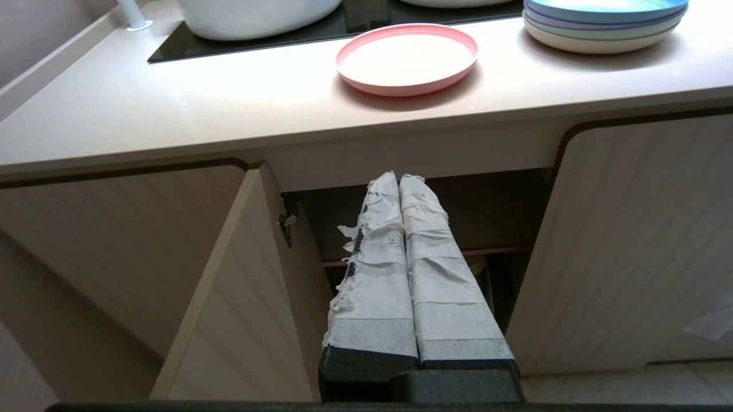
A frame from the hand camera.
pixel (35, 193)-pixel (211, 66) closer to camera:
pixel (35, 193)
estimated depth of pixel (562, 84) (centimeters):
45.9
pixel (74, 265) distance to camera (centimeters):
63.3
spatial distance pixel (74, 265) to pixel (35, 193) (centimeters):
17.6
